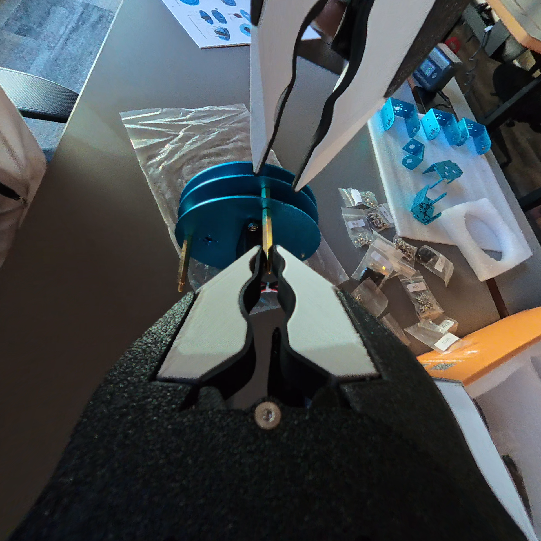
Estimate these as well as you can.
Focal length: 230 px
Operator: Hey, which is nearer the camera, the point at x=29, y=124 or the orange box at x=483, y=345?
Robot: Of the point at x=29, y=124 and the orange box at x=483, y=345, nearest the camera position is the orange box at x=483, y=345.
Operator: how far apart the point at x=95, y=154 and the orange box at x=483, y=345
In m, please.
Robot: The 3D distance between the point at x=95, y=154 and the orange box at x=483, y=345 comes to 0.460 meters.
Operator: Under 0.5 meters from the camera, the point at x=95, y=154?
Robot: yes
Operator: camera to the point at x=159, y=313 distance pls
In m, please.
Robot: The point at x=159, y=313 is at a depth of 0.214 meters.
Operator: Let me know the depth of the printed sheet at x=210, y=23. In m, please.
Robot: Measured from the camera, the printed sheet at x=210, y=23 is 0.407 meters away.
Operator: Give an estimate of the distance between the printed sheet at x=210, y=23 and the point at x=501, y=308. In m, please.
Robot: The distance separating the printed sheet at x=210, y=23 and the point at x=501, y=308 is roughly 0.672 meters.
